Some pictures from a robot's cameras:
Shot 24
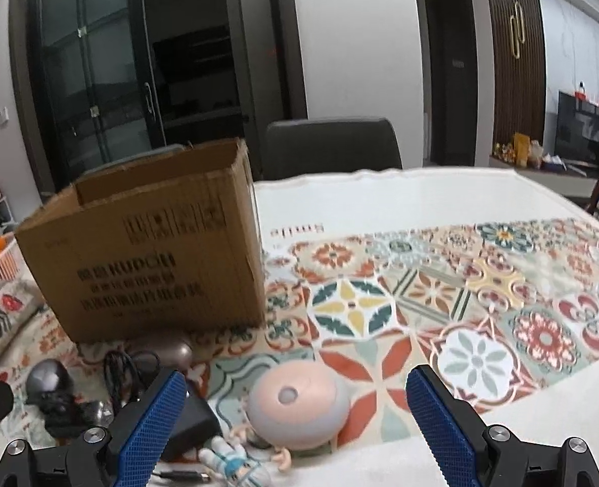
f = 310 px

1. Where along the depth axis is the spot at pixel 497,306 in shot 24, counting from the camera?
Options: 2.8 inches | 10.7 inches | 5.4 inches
10.7 inches
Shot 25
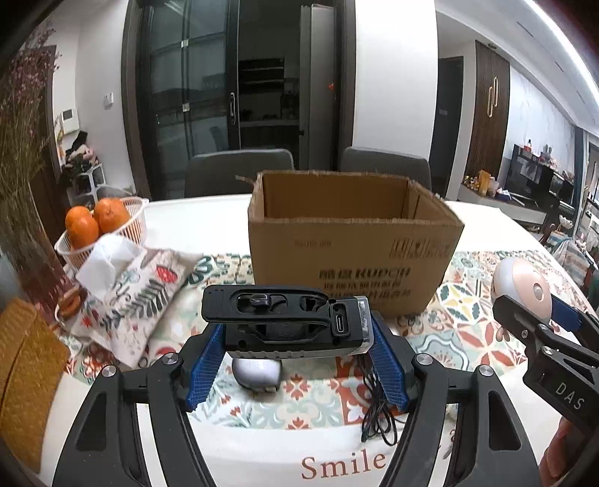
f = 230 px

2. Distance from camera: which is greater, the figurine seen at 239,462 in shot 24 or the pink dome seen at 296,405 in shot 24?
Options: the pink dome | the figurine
the pink dome
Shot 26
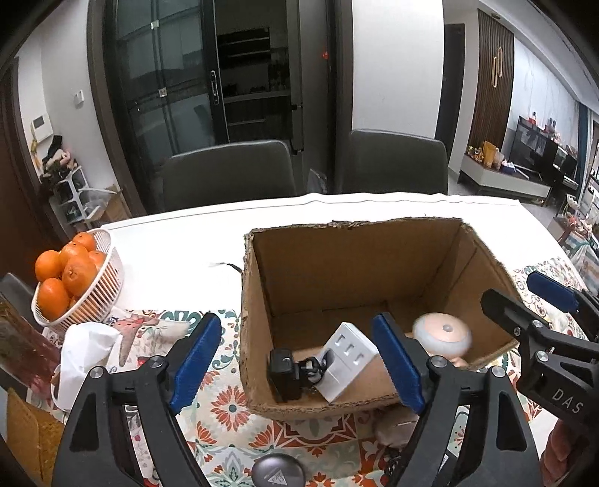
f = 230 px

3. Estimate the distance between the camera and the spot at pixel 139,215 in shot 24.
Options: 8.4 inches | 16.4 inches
8.4 inches
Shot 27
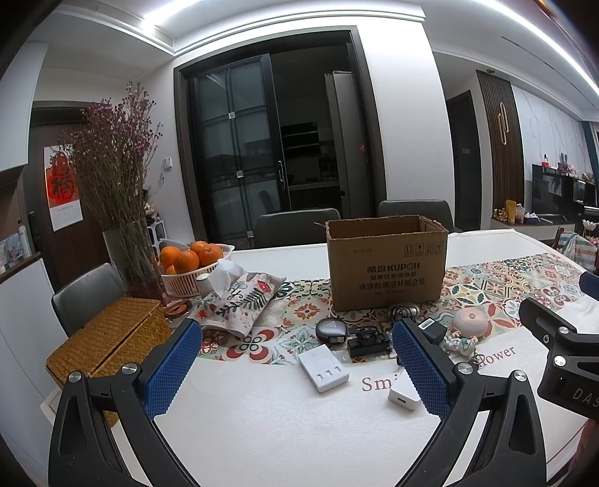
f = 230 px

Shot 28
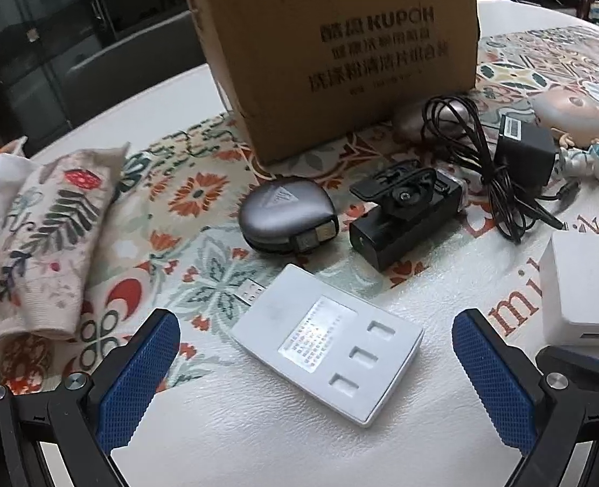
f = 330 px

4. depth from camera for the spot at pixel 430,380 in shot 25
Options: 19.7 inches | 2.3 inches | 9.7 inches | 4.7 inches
2.3 inches
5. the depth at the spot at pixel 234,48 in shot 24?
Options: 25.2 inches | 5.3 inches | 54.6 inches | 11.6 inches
54.6 inches
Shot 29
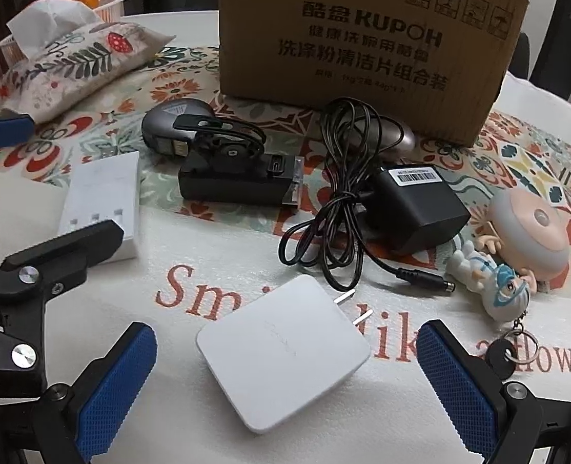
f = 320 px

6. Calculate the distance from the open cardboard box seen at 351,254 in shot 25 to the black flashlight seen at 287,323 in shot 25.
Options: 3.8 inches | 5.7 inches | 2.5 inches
5.7 inches
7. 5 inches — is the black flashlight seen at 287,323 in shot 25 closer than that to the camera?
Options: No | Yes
Yes
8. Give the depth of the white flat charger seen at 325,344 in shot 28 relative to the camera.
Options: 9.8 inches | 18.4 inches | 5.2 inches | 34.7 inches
5.2 inches
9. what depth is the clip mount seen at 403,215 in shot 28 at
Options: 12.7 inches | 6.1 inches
6.1 inches
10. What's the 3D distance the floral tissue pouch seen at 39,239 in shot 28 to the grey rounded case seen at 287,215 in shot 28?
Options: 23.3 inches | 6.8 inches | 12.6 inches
6.8 inches
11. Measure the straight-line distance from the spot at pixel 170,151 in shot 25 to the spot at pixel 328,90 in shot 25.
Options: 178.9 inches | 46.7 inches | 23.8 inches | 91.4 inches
46.7 inches
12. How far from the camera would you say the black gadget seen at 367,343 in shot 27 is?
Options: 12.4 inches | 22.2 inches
12.4 inches
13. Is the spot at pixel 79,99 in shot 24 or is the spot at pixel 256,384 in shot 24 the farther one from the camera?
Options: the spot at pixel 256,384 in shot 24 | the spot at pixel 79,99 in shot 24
the spot at pixel 79,99 in shot 24
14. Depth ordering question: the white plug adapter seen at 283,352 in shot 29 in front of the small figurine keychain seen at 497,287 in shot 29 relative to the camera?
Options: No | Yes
Yes
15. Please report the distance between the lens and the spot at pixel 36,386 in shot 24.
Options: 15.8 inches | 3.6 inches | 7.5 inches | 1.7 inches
7.5 inches
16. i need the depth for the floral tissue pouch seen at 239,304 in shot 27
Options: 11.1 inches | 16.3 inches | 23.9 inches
16.3 inches
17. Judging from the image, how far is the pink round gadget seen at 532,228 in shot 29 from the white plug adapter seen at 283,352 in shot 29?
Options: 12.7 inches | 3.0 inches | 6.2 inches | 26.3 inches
6.2 inches
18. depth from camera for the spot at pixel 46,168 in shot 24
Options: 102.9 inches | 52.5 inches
52.5 inches
